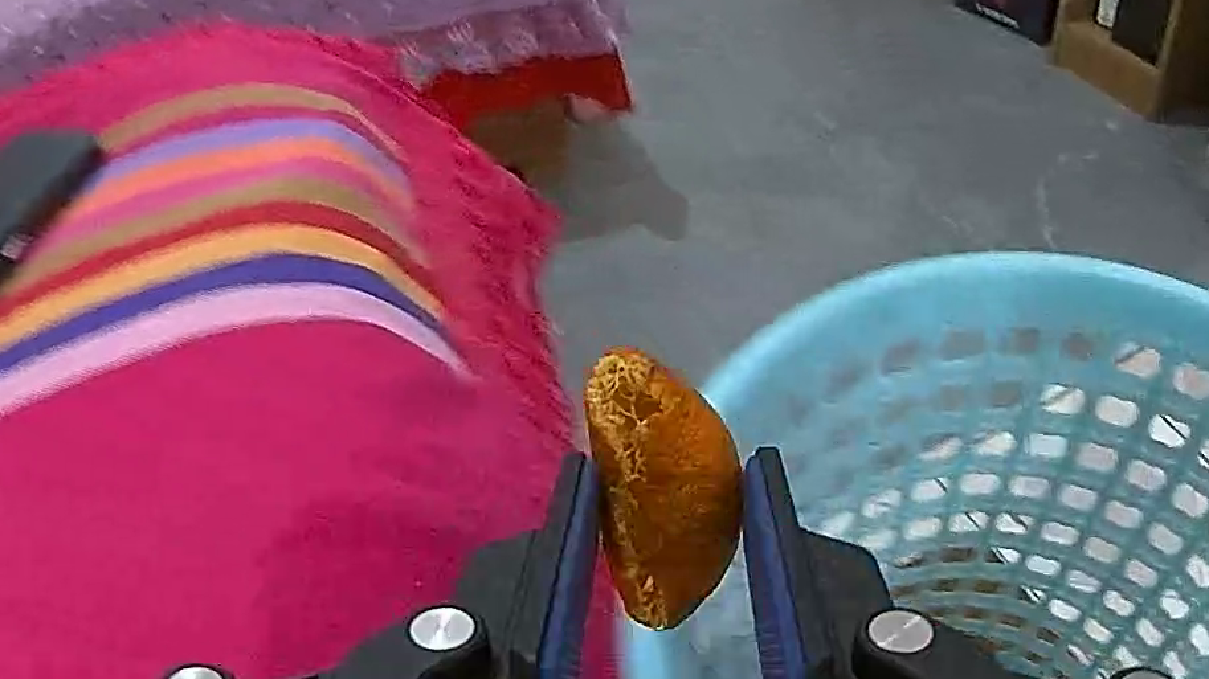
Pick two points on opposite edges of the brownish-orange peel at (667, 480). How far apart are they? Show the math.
Actual size ≈ 4.1 cm
Opposite edges: (652, 358), (686, 619)
Size in pixels = √((686 - 652)² + (619 - 358)²) = 263 px
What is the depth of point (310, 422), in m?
0.206
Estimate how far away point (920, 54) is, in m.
1.610
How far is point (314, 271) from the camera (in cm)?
26.1
